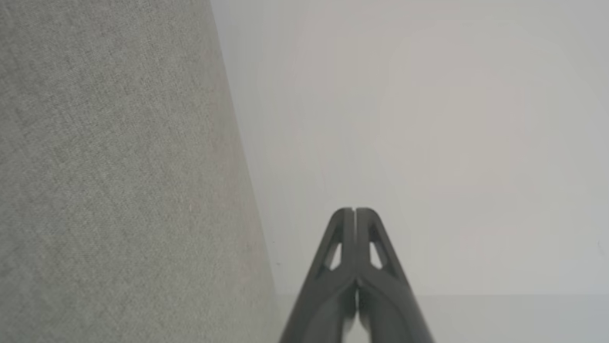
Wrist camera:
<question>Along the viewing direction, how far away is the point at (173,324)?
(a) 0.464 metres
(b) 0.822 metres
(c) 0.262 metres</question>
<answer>c</answer>
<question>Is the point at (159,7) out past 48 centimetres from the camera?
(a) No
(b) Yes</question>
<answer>a</answer>
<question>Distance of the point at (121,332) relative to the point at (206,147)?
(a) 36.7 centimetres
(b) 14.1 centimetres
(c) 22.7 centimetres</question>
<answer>b</answer>
